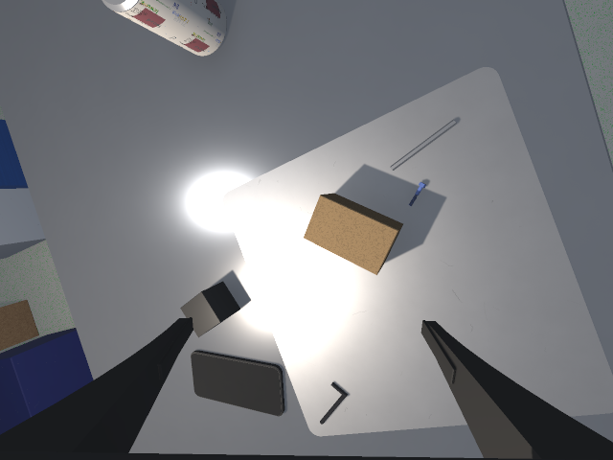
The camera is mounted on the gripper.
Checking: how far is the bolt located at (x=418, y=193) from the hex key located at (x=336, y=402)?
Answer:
around 27.4 centimeters
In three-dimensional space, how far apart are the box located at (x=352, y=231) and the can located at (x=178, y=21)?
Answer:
around 27.8 centimeters
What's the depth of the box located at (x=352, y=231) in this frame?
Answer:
around 31.1 centimeters
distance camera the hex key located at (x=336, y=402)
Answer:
around 39.7 centimeters
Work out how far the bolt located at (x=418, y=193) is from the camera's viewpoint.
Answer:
around 32.7 centimeters
